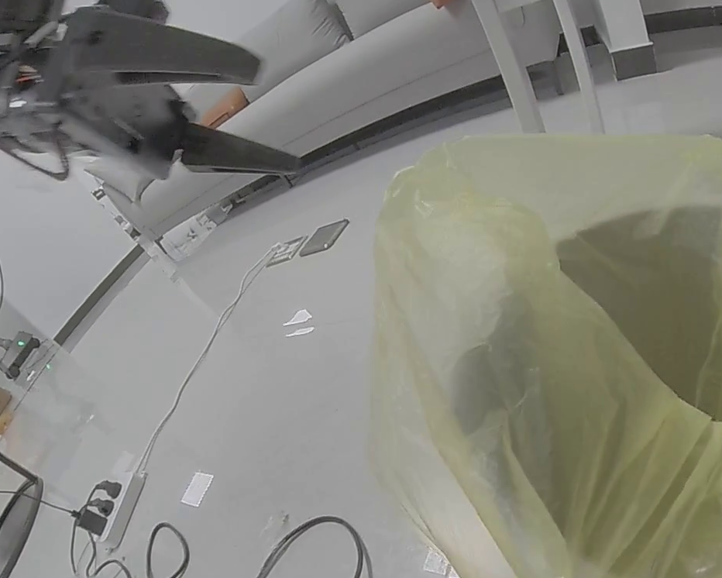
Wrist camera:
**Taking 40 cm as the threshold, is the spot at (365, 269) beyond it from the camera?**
yes

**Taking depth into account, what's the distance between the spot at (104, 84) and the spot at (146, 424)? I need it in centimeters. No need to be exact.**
About 97 cm apart.

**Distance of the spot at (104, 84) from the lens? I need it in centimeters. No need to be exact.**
The spot at (104, 84) sits about 15 cm away.

